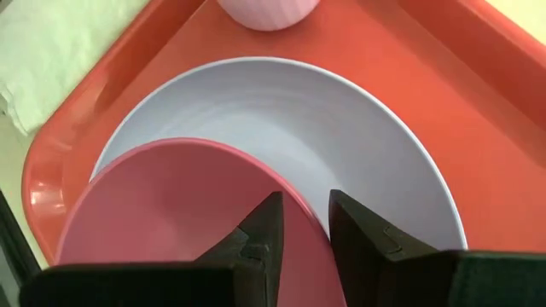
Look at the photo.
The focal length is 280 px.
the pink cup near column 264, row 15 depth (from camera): 17.5 centimeters
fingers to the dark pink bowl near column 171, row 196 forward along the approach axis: 3.2 centimeters
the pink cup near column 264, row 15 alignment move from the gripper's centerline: 1.9 centimeters to the left, 7.7 centimeters up
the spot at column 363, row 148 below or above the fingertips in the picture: above
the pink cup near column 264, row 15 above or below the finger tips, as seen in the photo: above
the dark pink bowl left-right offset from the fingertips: 6.6 centimeters to the left
